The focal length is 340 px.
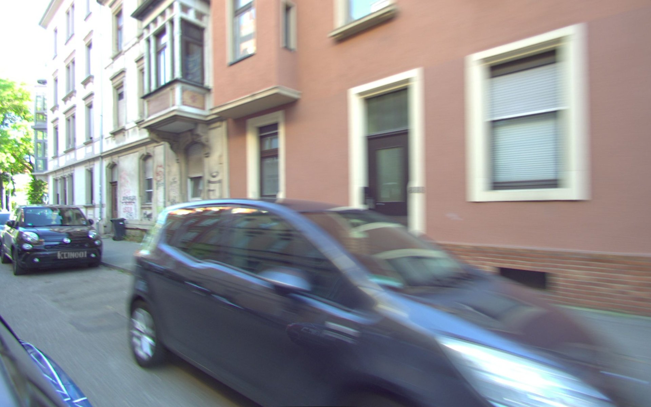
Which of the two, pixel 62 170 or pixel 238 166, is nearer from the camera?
pixel 238 166

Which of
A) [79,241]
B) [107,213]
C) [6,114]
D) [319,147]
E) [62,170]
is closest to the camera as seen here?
[319,147]

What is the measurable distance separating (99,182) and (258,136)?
469 inches

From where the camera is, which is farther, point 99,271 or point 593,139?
point 99,271

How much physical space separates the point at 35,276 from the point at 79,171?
14.0 meters

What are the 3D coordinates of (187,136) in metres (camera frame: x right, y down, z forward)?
(-4.26, -2.05, 10.85)

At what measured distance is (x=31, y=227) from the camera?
8189 millimetres

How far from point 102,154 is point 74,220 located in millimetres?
7279

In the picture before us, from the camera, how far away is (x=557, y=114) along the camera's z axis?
4847mm

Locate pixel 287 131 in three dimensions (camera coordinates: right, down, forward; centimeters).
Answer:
(-79, -163, 804)

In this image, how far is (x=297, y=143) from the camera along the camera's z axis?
7807mm

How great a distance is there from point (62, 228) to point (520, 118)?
10.1 metres

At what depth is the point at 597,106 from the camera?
4.32m

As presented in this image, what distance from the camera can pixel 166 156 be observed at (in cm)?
1198

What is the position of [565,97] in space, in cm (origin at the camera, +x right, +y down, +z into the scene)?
(343, -142, 473)

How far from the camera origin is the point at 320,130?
7396mm

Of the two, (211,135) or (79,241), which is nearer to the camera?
(79,241)

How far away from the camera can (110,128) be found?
16.1m

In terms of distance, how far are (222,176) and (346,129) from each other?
440 centimetres

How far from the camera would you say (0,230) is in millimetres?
9739

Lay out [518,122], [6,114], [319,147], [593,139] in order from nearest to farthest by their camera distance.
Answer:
[593,139] → [518,122] → [319,147] → [6,114]

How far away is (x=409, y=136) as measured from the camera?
6.14 meters

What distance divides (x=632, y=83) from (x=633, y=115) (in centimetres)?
38
